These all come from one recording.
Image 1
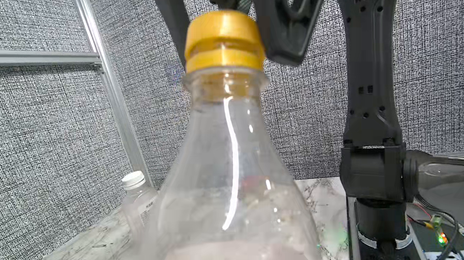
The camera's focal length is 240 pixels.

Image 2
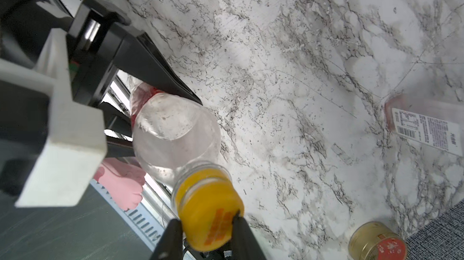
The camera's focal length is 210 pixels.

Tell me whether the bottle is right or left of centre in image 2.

Right

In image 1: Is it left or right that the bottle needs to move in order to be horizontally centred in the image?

Right

